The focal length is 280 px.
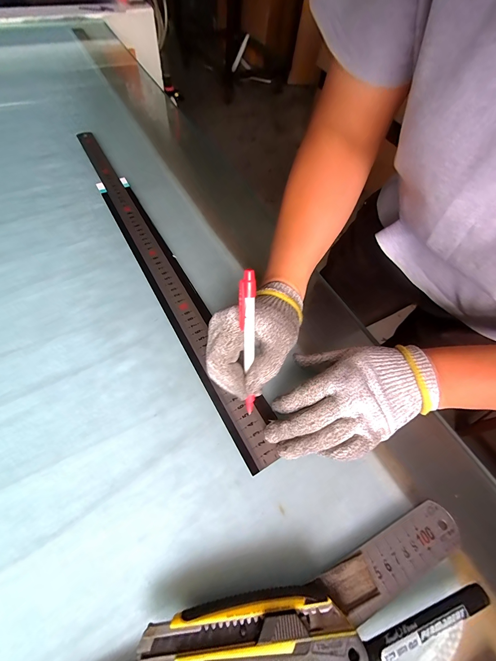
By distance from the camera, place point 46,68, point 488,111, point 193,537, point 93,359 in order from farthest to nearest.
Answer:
point 46,68 → point 93,359 → point 193,537 → point 488,111

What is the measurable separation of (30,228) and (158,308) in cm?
23.2

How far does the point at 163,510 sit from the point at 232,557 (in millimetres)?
70

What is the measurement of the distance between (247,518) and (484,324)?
0.347 meters

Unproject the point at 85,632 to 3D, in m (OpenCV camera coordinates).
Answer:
(-0.120, 0.222, 0.208)

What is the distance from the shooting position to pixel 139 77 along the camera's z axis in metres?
0.912

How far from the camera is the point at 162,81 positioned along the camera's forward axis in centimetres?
98.2

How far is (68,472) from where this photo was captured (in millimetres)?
258

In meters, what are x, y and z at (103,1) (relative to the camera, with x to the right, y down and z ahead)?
(-0.418, -0.949, 0.815)

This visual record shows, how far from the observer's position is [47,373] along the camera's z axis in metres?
0.300

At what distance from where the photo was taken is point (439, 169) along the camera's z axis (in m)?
0.220

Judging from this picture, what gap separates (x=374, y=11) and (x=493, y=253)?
20.5 centimetres

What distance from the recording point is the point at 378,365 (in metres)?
0.274

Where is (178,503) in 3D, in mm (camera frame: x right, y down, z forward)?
(-62, 154, 252)

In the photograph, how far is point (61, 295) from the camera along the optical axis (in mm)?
345

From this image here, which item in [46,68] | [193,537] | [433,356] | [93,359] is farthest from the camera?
[46,68]

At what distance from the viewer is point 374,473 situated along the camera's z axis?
10.89 inches

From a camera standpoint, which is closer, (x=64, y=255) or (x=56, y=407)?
(x=56, y=407)

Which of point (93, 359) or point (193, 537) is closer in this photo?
point (193, 537)

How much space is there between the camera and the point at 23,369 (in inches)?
11.88

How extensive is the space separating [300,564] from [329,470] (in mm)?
80

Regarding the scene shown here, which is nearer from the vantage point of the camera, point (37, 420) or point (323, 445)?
point (323, 445)

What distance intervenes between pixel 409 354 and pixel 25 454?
14.90 inches
